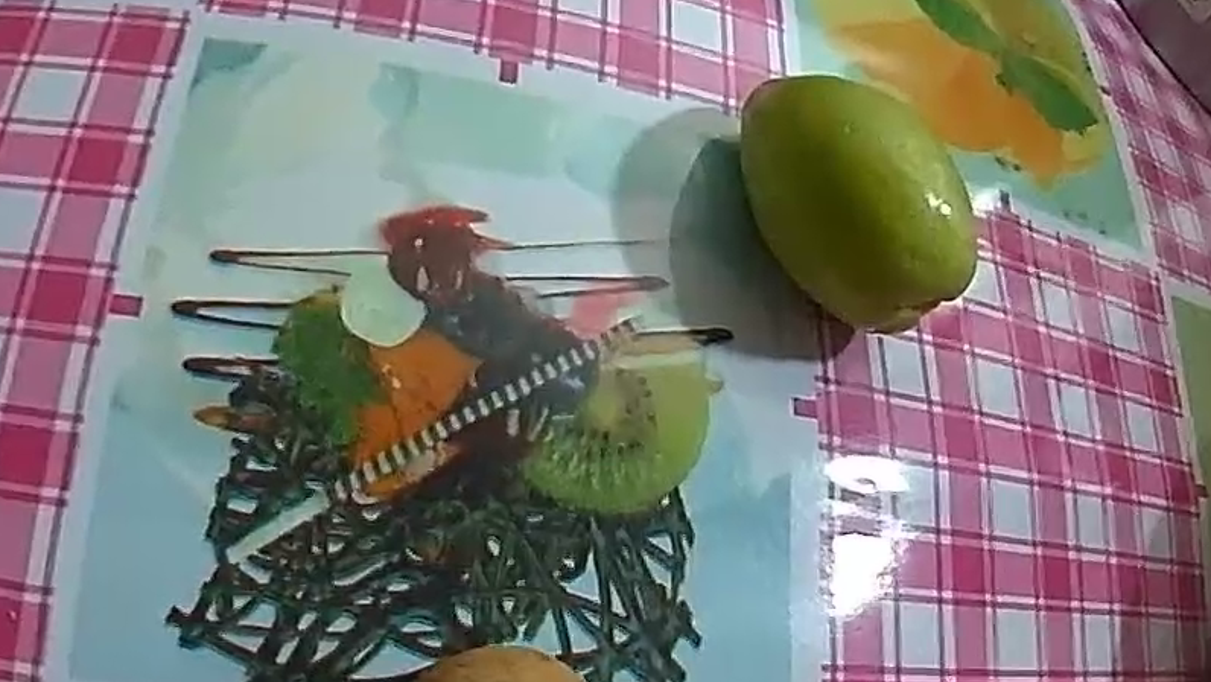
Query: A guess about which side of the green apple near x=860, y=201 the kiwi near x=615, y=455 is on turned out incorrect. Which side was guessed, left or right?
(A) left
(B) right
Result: (B)
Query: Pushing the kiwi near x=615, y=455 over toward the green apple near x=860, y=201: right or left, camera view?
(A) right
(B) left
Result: (A)
